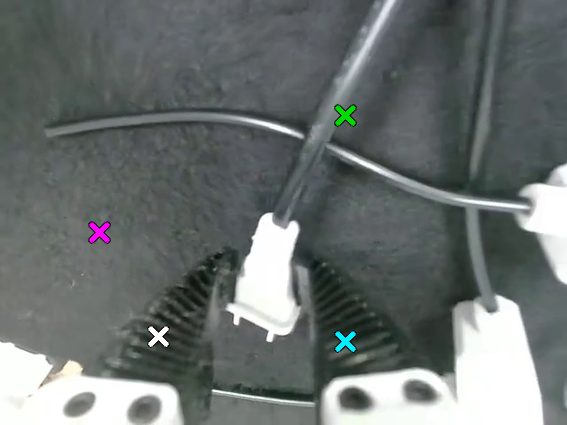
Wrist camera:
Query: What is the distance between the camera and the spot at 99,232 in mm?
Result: 145
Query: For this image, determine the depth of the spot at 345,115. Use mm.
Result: 108
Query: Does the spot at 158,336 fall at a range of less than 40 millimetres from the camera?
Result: No.
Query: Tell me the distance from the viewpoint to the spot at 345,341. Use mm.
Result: 92
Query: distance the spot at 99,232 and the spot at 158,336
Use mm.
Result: 67
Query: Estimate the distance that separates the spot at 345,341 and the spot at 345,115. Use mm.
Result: 57
